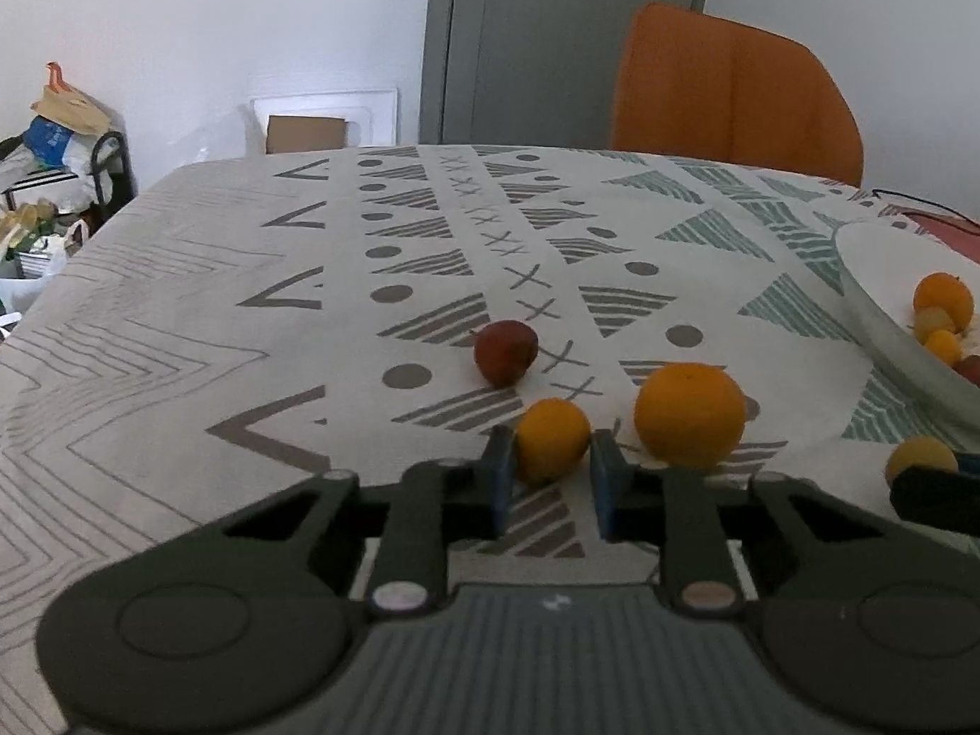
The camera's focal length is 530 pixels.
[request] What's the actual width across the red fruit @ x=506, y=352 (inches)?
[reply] I'd estimate 1.0 in.
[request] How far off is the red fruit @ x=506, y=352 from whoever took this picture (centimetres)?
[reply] It's about 19.2 cm away.
